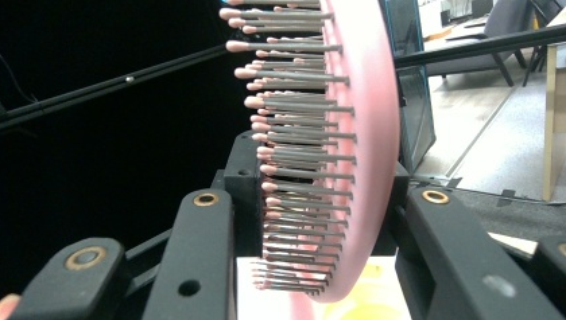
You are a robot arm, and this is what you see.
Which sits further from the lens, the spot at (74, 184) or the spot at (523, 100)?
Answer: the spot at (523, 100)
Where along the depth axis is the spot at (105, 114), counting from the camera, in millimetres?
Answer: 1023 millimetres
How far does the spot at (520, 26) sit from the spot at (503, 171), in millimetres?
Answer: 1642 millimetres
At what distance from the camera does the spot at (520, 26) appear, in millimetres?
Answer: 2461 millimetres
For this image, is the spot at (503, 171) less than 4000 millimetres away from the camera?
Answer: yes
